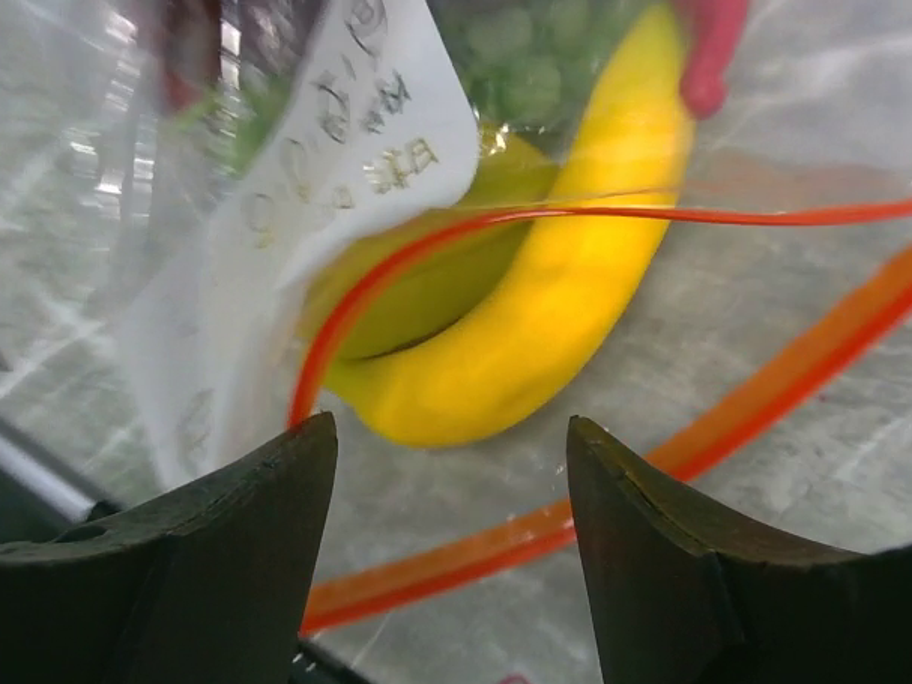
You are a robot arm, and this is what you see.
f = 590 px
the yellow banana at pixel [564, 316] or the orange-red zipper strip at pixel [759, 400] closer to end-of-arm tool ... yellow banana
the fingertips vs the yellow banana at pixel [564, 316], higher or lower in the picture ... lower
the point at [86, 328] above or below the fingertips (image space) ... above
